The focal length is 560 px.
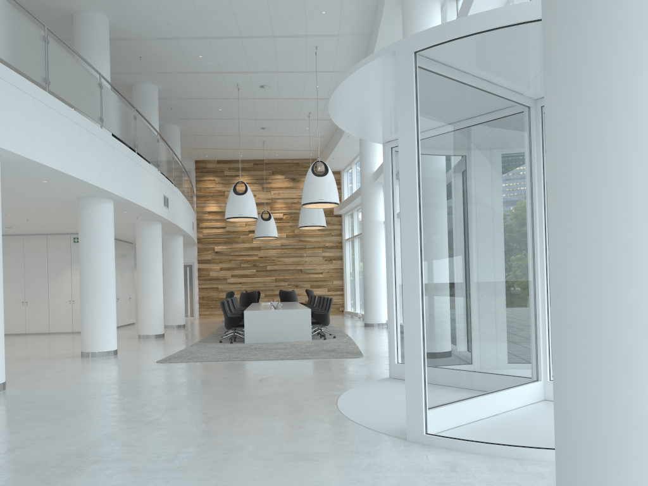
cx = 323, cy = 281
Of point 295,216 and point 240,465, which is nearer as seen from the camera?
point 240,465

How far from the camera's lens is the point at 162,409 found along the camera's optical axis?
591 centimetres

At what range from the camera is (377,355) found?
387 inches

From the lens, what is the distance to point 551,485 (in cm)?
341

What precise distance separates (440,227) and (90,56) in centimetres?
938

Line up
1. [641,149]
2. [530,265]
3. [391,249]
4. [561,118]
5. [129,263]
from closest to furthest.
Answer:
[641,149] → [561,118] → [530,265] → [391,249] → [129,263]

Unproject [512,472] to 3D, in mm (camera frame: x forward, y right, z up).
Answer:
(3660, 1228, -1242)

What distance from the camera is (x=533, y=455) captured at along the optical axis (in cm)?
389

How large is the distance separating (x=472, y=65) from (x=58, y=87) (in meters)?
7.00

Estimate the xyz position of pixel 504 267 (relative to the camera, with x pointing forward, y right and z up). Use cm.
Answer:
(399, 128, 10)

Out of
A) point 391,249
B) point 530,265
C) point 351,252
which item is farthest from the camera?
point 351,252

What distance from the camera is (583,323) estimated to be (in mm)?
2176

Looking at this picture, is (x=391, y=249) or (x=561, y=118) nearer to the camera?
(x=561, y=118)

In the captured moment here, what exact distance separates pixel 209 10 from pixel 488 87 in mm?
8670

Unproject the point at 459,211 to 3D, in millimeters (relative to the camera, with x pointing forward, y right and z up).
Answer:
(4157, 1006, 525)

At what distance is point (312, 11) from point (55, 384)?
8.34 m

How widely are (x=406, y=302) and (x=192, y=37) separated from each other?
395 inches

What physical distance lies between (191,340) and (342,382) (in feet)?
24.2

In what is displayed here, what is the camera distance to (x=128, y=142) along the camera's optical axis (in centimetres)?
1162

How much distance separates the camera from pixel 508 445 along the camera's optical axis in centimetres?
398

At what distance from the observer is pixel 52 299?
17248 millimetres

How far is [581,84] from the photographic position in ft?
7.08

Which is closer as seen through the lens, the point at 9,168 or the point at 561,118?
the point at 561,118
